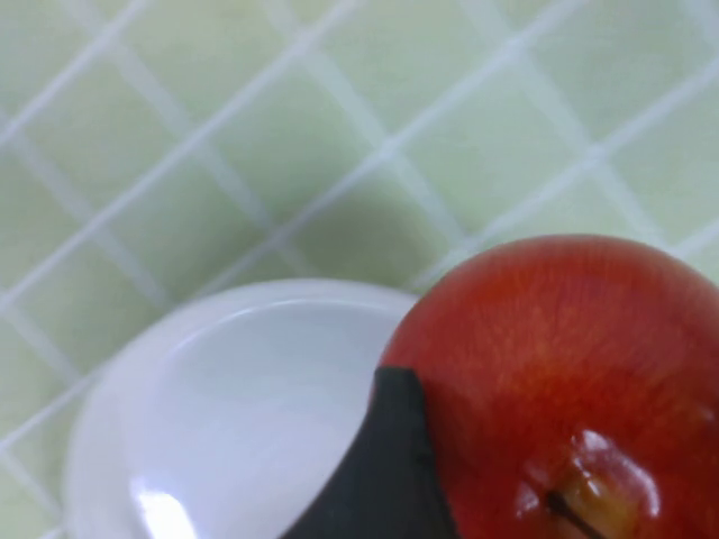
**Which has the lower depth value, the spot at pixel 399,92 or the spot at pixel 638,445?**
The spot at pixel 638,445, I think.

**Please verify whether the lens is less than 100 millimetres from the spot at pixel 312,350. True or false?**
False

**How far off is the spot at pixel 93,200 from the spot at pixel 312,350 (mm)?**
Roughly 88 millimetres.

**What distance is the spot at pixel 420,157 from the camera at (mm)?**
Roughly 212 millimetres from the viewpoint.

